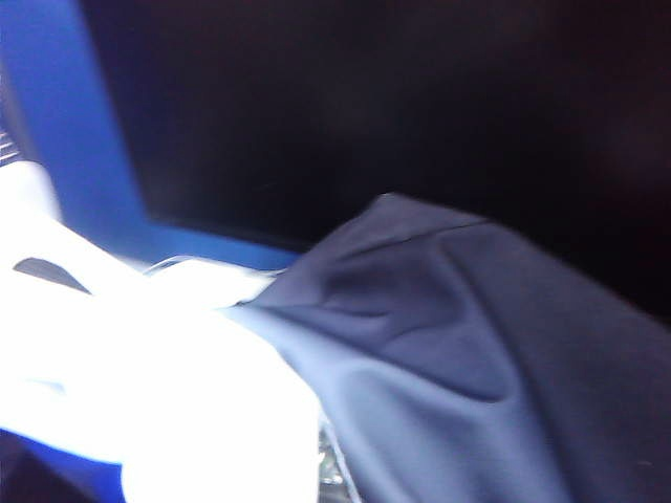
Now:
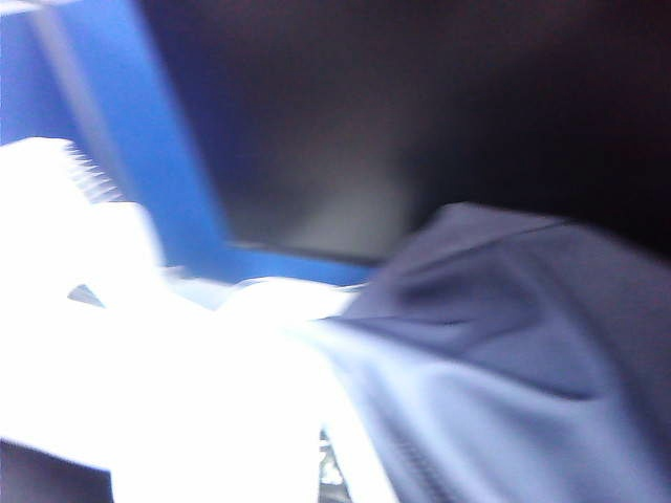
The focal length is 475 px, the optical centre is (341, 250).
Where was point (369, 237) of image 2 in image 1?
[291, 220]
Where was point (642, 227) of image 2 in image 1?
[545, 227]
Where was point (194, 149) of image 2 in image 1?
[107, 112]
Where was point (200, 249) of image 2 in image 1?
[111, 224]
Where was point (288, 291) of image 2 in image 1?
[205, 273]
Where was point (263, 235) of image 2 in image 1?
[180, 211]
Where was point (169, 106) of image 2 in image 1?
[83, 65]
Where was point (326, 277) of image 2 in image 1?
[246, 260]
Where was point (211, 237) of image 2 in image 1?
[124, 211]
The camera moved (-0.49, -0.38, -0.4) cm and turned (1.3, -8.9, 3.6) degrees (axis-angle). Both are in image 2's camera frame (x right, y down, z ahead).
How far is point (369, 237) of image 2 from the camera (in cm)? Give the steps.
Same point in image 1: (291, 220)
Lens distortion: small
Without the rotation = (291, 220) rotated by (-1.3, 8.9, -3.6) degrees = (364, 232)
Parallax in x = 364 - 369 = -5 px, too small to triangulate
Estimated depth ≈ 37.6 cm
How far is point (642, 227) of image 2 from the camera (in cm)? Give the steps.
Same point in image 1: (545, 227)
Lens distortion: small
Without the rotation = (545, 227) rotated by (-1.3, 8.9, -3.6) degrees = (637, 220)
Parallax in y = 220 - 227 = -7 px, too small to triangulate
Estimated depth ≈ 26.4 cm
